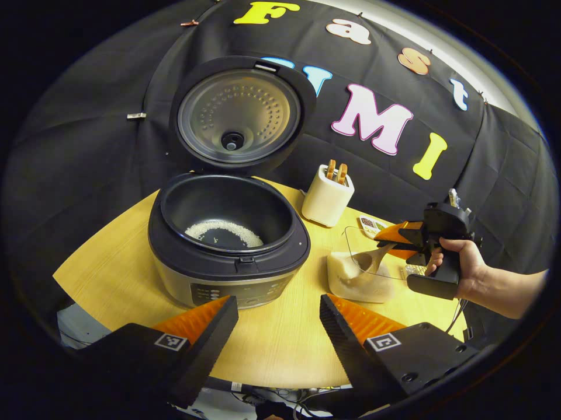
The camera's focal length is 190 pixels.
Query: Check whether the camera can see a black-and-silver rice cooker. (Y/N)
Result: Y
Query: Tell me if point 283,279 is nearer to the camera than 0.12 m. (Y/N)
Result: N
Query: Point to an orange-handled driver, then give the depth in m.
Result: Orange-handled driver not visible
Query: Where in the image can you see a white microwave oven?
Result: White microwave oven not found
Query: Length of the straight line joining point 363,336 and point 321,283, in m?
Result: 0.318
